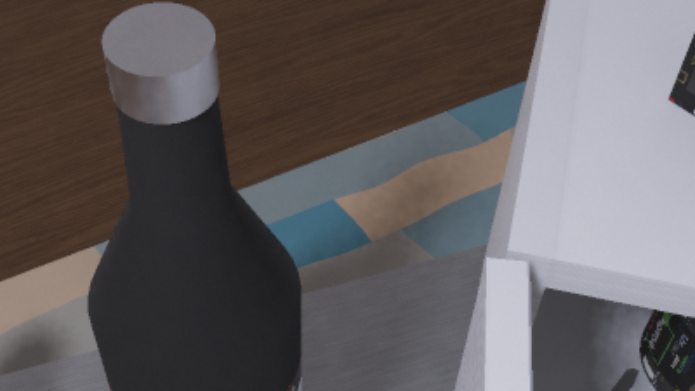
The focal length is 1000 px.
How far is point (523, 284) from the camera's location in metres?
0.32

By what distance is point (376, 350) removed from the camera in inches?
22.14

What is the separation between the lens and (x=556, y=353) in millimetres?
547

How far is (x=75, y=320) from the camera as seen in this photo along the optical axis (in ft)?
1.86

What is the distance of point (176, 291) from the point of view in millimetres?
316

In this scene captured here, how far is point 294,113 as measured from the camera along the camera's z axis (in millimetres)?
1752

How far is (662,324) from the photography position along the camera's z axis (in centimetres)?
50.9
